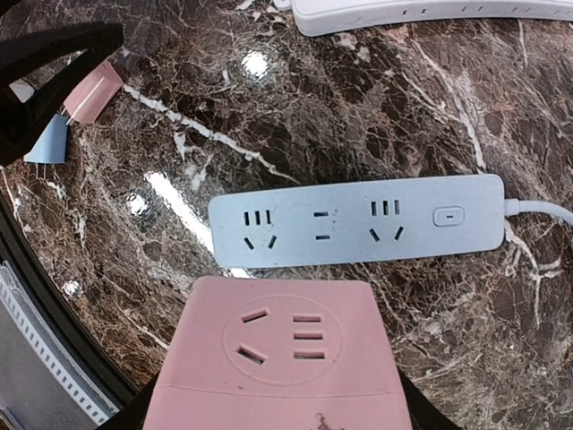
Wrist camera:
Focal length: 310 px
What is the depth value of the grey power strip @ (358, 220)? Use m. Estimated at 0.160 m.
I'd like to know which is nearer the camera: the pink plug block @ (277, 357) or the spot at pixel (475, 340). The pink plug block @ (277, 357) is closer.
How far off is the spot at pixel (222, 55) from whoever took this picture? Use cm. 18.8 cm or so.
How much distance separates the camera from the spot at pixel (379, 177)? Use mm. Around 181 mm.
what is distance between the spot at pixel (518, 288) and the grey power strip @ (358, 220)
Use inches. Somewhere around 5.6 in.
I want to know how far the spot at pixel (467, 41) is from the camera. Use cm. Depth: 15.6 cm.
